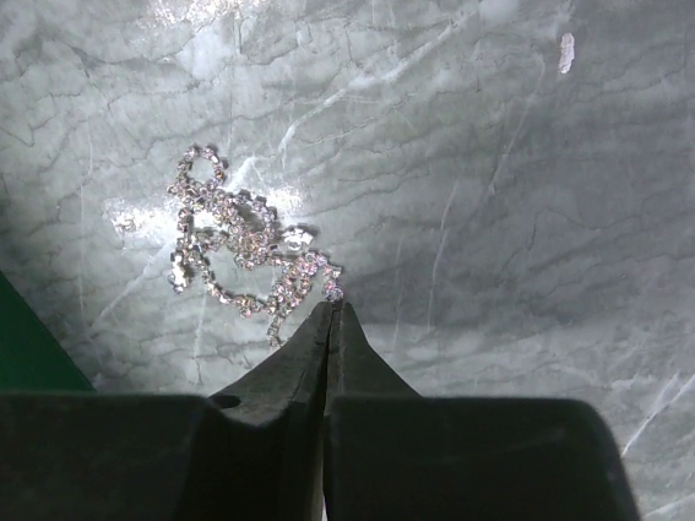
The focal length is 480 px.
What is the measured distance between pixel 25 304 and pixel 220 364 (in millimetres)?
69

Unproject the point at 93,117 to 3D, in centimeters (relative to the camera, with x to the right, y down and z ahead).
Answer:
(-7.0, -3.9, 13.1)

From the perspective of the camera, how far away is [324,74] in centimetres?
12.0

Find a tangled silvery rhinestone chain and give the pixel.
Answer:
[237, 250]

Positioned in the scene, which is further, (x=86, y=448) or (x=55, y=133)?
(x=55, y=133)

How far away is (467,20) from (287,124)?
51 mm

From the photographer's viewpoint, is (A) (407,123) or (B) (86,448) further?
(A) (407,123)

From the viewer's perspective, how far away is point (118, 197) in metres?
0.142

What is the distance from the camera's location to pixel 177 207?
0.466ft

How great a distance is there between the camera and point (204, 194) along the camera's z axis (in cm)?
13.7

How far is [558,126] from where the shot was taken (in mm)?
120

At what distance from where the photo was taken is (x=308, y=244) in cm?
14.3

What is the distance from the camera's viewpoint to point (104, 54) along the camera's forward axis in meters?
0.123

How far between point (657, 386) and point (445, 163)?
10.4 cm

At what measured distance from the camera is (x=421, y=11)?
0.365 feet

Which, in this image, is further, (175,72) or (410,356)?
(410,356)

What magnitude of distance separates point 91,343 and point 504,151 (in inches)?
5.95

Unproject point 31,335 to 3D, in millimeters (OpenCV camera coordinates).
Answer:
(-108, 26, 164)
